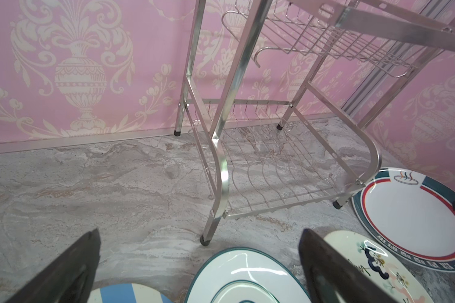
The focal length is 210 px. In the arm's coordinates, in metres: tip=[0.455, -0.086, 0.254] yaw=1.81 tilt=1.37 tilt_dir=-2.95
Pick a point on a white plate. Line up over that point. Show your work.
White plate: pixel (241, 279)
Spot straight below the gripper: below the picture
Offset right in the picture ≈ 0.118 m
Offset up in the picture ≈ 0.056 m
Picture right, in the arm's axes = (cos(yaw), sin(yaw)) = (cos(1.81), sin(1.81)) = (-0.237, 0.972)
Picture up, in the arm's axes = (-sin(yaw), cos(yaw)) = (-0.972, -0.237)
Move = offset right · picture right + offset up · picture up = 0.118 · (-0.237, 0.972) + 0.056 · (-0.972, -0.237) = (-0.082, 0.101) m
Target = tip + move = (0.455, -0.086) + (-0.082, 0.101) = (0.373, 0.015) m
Distance to move = √((-0.082)² + 0.101²) = 0.130 m
Lined up to begin with (within 0.02 m)? 0.130 ≥ 0.02, so no
